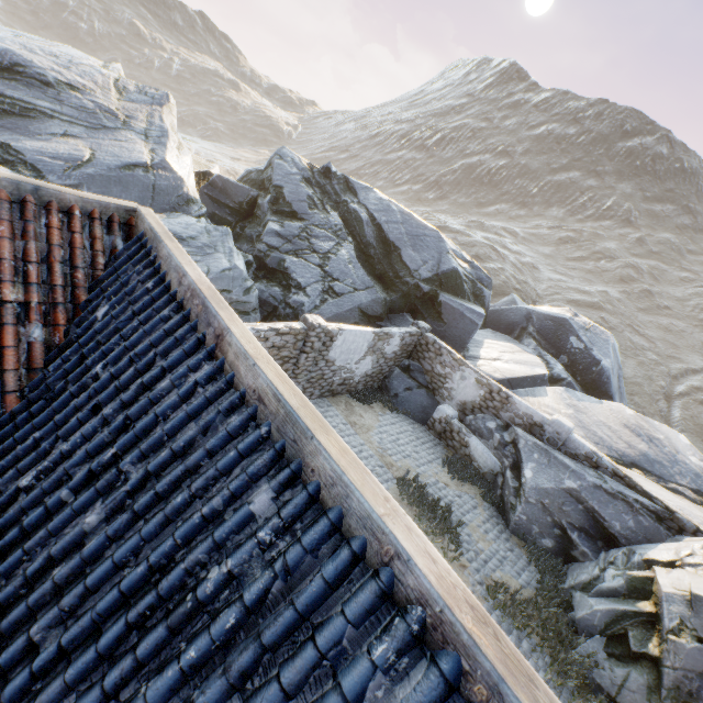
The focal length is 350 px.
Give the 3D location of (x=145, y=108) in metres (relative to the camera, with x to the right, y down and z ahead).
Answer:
(-9.73, -11.50, 16.61)

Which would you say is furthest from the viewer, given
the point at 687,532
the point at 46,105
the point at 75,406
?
the point at 46,105

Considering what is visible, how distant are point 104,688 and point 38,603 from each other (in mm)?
784

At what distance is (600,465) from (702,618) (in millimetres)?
4530

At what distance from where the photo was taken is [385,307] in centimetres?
1647

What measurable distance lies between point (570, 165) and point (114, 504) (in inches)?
3722

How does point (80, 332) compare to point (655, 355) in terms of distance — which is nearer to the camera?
point (80, 332)

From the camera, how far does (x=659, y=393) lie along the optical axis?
30.3m

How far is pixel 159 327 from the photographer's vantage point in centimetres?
317

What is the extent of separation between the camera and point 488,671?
4.21 ft

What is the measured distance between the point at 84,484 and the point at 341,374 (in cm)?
1076

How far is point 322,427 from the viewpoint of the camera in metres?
2.06

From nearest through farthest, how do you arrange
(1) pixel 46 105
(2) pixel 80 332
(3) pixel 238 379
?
(3) pixel 238 379 < (2) pixel 80 332 < (1) pixel 46 105

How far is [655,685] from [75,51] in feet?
100.0

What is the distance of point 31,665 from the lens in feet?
6.31

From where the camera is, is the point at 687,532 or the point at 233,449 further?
the point at 687,532

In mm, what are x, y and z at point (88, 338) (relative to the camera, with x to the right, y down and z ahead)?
(-2544, -122, 3398)

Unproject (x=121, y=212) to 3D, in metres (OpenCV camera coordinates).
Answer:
(-2.73, -1.65, 4.17)

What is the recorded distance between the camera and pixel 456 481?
12211mm

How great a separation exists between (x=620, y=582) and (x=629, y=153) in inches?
3700

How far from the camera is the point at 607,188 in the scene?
69.9 meters

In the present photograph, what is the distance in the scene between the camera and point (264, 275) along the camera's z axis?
15.6m

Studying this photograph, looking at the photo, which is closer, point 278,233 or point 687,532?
point 687,532
